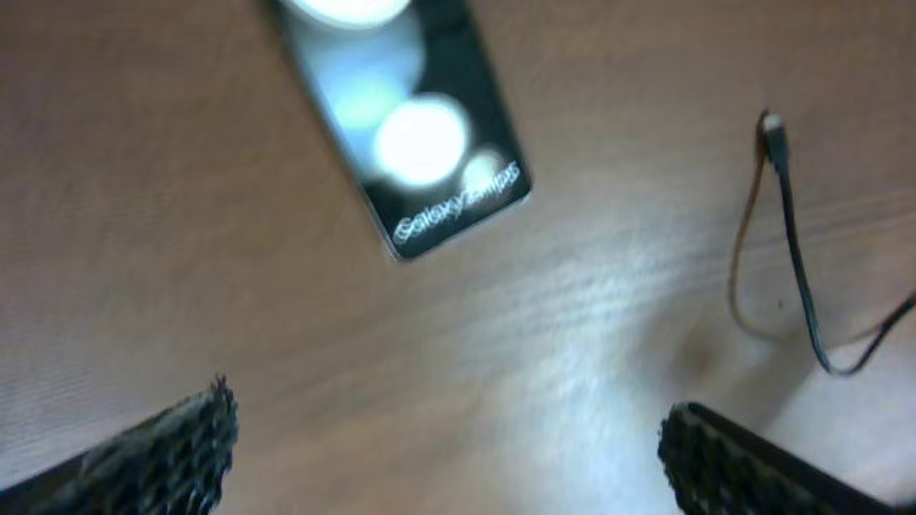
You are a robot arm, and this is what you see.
**Question:** Is my end effector aligned on the phone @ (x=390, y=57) inside 3 cm? Write 1 for yes and 0 for no.
**Answer:** 0

**Question:** remaining end effector advance to the phone in cm? Round it.
**Answer:** ~13 cm

